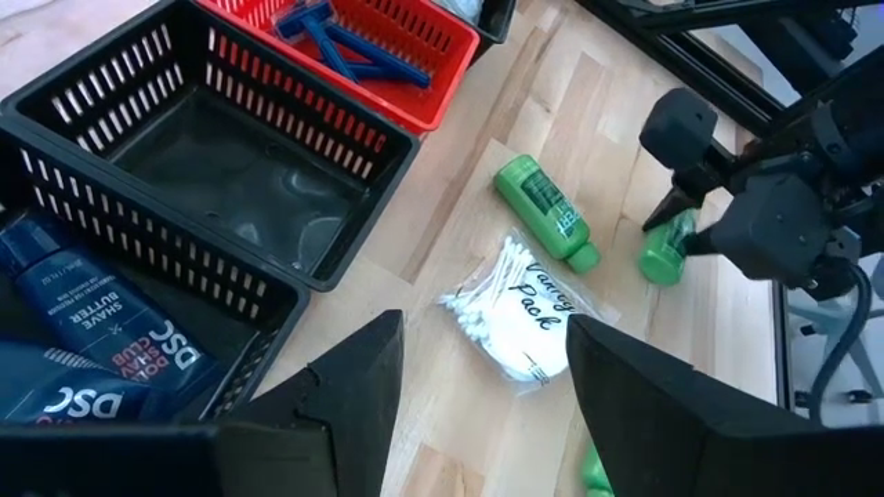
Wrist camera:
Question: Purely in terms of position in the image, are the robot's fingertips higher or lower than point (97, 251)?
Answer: Lower.

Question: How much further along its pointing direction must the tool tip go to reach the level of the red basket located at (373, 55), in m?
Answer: 0.256 meters.

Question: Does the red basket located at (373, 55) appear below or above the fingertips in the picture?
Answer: Above.

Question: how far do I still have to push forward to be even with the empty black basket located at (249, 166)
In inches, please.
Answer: 6.9 inches.

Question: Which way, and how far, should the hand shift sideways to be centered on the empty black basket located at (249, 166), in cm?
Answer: Left by 13.0 centimeters.

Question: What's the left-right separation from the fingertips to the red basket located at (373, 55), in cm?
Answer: Left by 6.3 centimeters.

